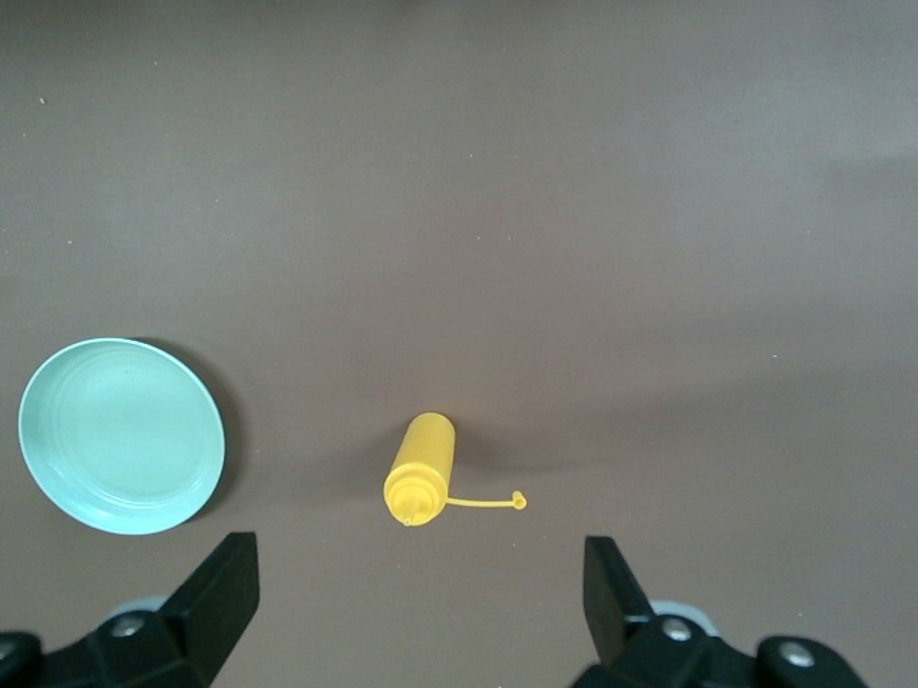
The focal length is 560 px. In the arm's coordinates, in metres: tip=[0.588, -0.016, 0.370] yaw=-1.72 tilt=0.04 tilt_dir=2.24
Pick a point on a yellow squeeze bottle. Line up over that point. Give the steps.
Yellow squeeze bottle: pixel (416, 490)
Where the gripper would land: (459, 351)
Offset right in the picture ≈ -0.028 m
Offset up in the picture ≈ -0.079 m
Picture right, in the arm's axes = (cos(yaw), sin(yaw)) = (cos(-1.72), sin(-1.72)) = (-0.149, -0.989)
Picture up, in the arm's axes = (-sin(yaw), cos(yaw)) = (0.989, -0.149)
Move = offset right · picture right + offset up · picture up = -0.028 · (-0.149, -0.989) + (-0.079) · (0.989, -0.149) = (-0.074, 0.039) m
Target = tip + move = (0.588, -0.016) + (-0.074, 0.039) = (0.514, 0.023) m
Length of the move = √((-0.074)² + 0.039²) = 0.084 m
Lined up already (within 0.02 m)? 0.084 ≥ 0.02, so no
